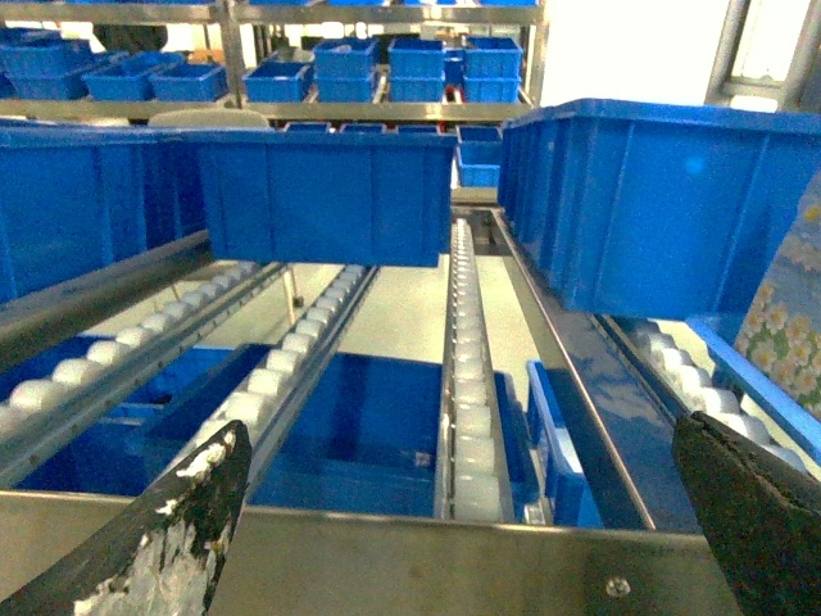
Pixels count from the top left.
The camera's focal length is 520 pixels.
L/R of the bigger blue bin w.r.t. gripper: Right.
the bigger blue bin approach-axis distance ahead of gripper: 31.9 centimetres.
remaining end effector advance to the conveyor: 26.7 centimetres.
